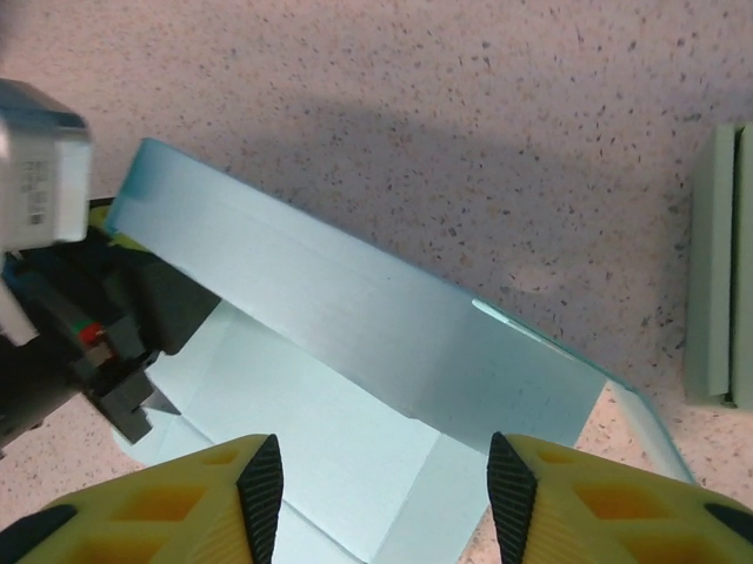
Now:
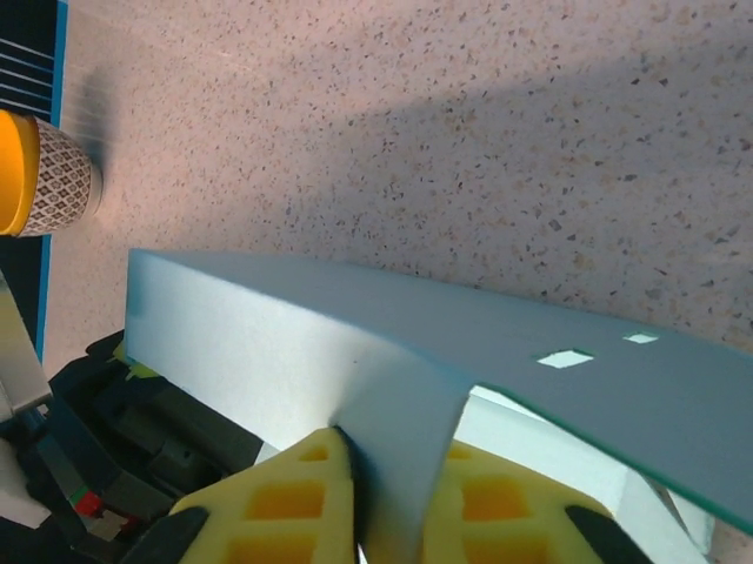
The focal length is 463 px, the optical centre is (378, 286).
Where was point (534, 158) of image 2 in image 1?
[448, 182]
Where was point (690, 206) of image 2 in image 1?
[536, 239]
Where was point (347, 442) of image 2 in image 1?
on the gripper
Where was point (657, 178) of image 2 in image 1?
[521, 217]
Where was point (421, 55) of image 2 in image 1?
[379, 80]
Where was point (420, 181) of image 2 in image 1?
[358, 175]
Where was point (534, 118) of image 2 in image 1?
[453, 155]
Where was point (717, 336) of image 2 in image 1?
[534, 321]
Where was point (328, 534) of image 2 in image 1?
on the gripper
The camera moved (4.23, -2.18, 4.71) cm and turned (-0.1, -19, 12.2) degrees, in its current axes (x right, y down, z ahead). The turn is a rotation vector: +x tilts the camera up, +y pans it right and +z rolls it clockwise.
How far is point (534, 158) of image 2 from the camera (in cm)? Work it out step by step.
Same point in image 1: (448, 182)
Lens distortion: small
Corrected for the turn = (448, 182) rotated by (0.1, 19, -12.2) degrees = (591, 139)
Parallax in x = 591 - 534 = 57 px
Pixels from centre = 591 - 378 = 213 px
Depth = (focal length × move right - pixels from centre × move ahead) / parallax = (463 × 4.23 - 213 × 4.71) / 57 = (1958.49 - 1003.23) / 57 = 955.26 / 57 = 16.8 cm
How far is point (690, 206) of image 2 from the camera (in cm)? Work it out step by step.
Same point in image 1: (536, 239)
Lens distortion: small
Corrected for the turn = (536, 239) rotated by (0.1, 19, -12.2) degrees = (719, 172)
Parallax in y = 172 - 206 = -34 px
Pixels from centre = 172 - 286 = -114 px
Depth = (focal length × move down - pixels from centre × move ahead) / parallax = (463 × (-2.18) - (-114) × 4.71) / (-34) = (-1009.34 - (-536.94)) / (-34) = -472.4 / (-34) = 13.9 cm
